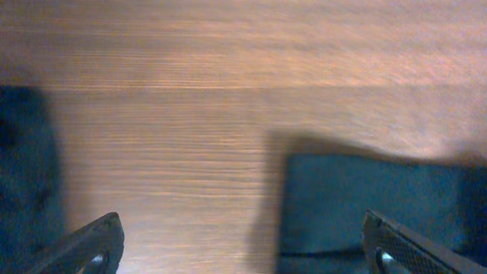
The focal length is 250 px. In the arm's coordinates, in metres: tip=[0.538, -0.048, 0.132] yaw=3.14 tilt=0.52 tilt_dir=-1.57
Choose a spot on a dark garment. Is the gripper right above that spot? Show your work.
Dark garment: at (428, 195)
Where the gripper would land: (243, 182)
Offset right in the picture ≈ 0.177 m
Offset up in the picture ≈ -0.013 m
Picture right, in the arm's axes = (cos(yaw), sin(yaw)) = (cos(3.14), sin(3.14)) = (-1.000, 0.002)
Picture up, in the arm's axes = (-sin(yaw), cos(yaw)) = (-0.002, -1.000)
Move = offset right × picture right + offset up × picture up = 0.177 × (-1.000, 0.002) + (-0.013) × (-0.002, -1.000) = (-0.177, 0.013) m
Target = tip + move = (0.538, -0.048) + (-0.177, 0.013) = (0.361, -0.035) m
Length of the move = √((-0.177)² + 0.013²) = 0.177 m
Lined up (within 0.02 m)? 0.177 ≥ 0.02, so no
